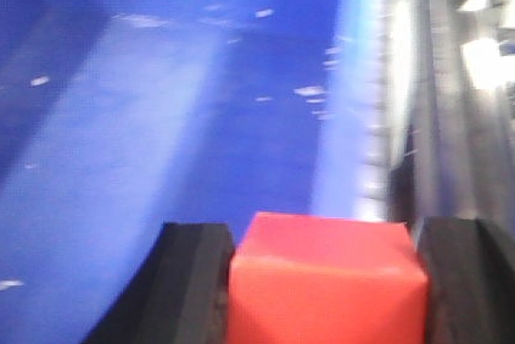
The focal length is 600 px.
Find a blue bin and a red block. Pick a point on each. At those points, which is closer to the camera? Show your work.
Blue bin: at (156, 33), depth: about 62.5 cm
Red block: at (326, 304), depth: about 9.7 cm
Compare the depths: 9.7 < 62.5
Closer: red block
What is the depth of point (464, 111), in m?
0.551
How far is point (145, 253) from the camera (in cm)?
43.3
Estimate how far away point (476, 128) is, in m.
0.533
